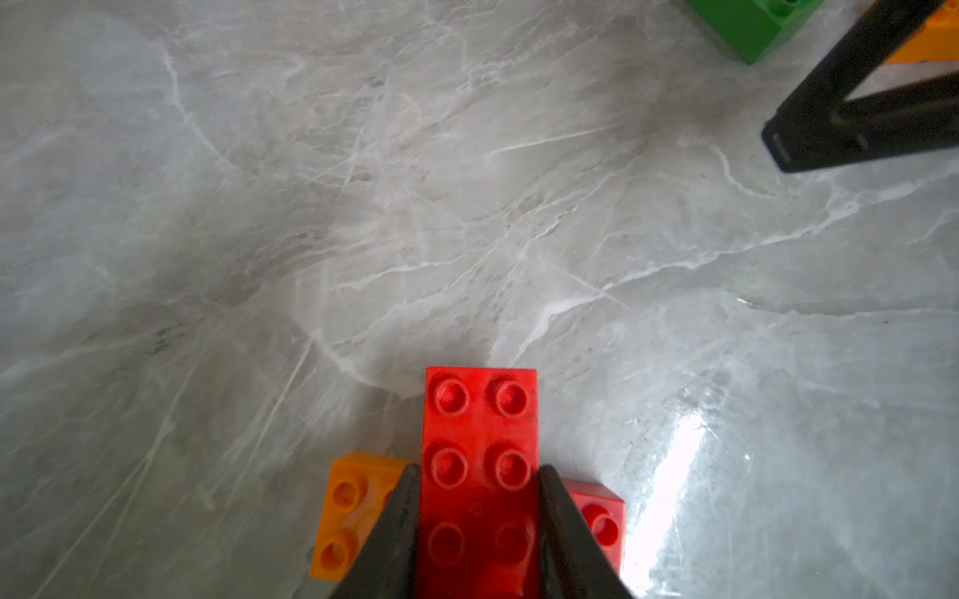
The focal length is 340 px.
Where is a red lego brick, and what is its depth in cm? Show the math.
Location: (477, 547)
Edge pixels: (421, 482), (536, 482)
Apparent span = 536 - 421 = 115 px
Physical span ≈ 3.0 cm
Distance from the camera = focal length · physical span / apparent span = 340 · 3.0 / 115 = 8.9 cm
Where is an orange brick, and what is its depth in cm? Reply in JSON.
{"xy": [364, 477], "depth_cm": 11.1}
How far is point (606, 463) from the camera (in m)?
0.130
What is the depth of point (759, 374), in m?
0.138
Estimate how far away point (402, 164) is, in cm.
16.0
